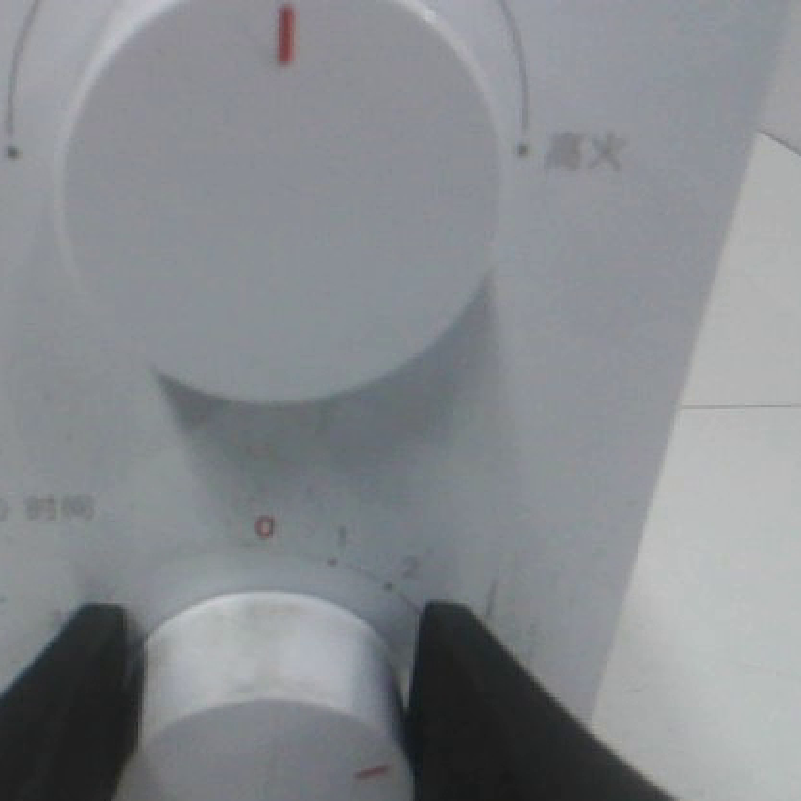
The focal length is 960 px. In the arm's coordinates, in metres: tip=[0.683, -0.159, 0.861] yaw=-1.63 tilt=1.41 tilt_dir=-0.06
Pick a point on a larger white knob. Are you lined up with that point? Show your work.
Larger white knob: at (279, 191)
Spot straight below the gripper: (271, 676)
Offset right in the image ≈ 0.000 m
Offset up in the image ≈ -0.013 m (measured parallel to the ground, though from here the point appears above the landing spot)
Image right, in the arm's axes = (cos(yaw), sin(yaw)) = (cos(-1.63), sin(-1.63)) = (-0.059, -0.998)
Image up, in the arm's axes = (-sin(yaw), cos(yaw)) = (0.998, -0.059)
Move = offset right * image right + offset up * image up = 0.000 * (-0.059, -0.998) + (-0.013) * (0.998, -0.059) = (-0.013, 0.001) m
New position = tip + move = (0.683, -0.159) + (-0.013, 0.001) = (0.670, -0.158) m
Length of the move = sqrt((-0.013)^2 + 0.001^2) = 0.013 m
Lined up (within 0.02 m)? 0.013 < 0.02, so yes
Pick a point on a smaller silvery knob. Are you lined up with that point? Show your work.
Smaller silvery knob: at (266, 757)
Spot straight below the gripper: (271, 676)
Offset right in the image ≈ -0.001 m
Offset up in the image ≈ -0.012 m
Image right, in the arm's axes = (cos(yaw), sin(yaw)) = (cos(-1.63), sin(-1.63)) = (-0.059, -0.998)
Image up, in the arm's axes = (-sin(yaw), cos(yaw)) = (0.998, -0.059)
Move = offset right * image right + offset up * image up = -0.001 * (-0.059, -0.998) + (-0.012) * (0.998, -0.059) = (-0.012, 0.002) m
New position = tip + move = (0.683, -0.159) + (-0.012, 0.002) = (0.671, -0.157) m
Length of the move = sqrt((-0.012)^2 + 0.002^2) = 0.012 m
Lined up (within 0.02 m)? 0.012 < 0.02, so yes
